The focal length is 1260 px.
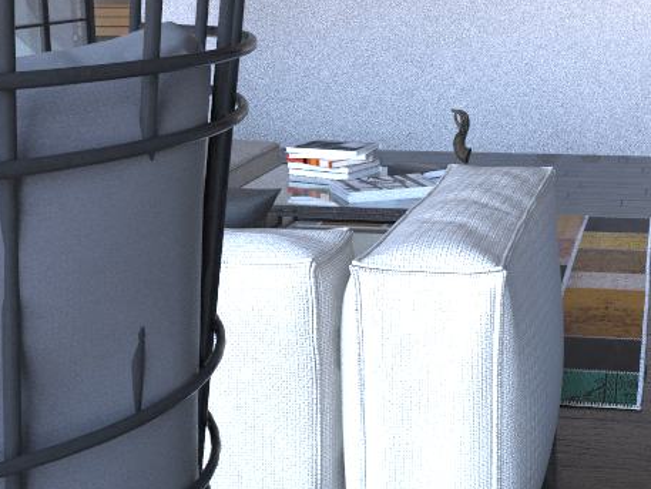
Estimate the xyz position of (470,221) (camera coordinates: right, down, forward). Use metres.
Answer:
(0.27, -0.04, 2.37)

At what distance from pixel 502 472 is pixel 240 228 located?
2.18 feet

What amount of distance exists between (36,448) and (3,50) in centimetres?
29

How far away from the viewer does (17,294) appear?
0.87 m

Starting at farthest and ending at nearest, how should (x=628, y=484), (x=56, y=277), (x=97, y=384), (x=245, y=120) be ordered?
(x=245, y=120)
(x=628, y=484)
(x=97, y=384)
(x=56, y=277)

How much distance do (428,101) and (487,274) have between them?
210 inches

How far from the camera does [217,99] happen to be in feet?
3.37

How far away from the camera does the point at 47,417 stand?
933mm

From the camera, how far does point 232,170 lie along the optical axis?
494 centimetres

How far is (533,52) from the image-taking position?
279 inches

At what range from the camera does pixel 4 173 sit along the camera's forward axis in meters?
0.83

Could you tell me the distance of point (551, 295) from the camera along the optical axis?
2579 millimetres

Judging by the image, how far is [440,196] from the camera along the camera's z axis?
2659 millimetres

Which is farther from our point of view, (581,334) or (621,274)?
(621,274)

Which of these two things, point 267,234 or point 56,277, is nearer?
point 56,277

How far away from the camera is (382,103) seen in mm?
7376

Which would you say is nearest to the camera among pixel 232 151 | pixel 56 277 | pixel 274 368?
pixel 56 277

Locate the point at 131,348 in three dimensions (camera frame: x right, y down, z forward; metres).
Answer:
(-0.15, 0.08, 0.97)

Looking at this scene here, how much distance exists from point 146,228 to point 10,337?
0.13 meters

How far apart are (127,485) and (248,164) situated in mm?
4151

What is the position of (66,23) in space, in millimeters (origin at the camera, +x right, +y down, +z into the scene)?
(-1289, -1103, 6412)

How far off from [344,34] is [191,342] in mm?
6447
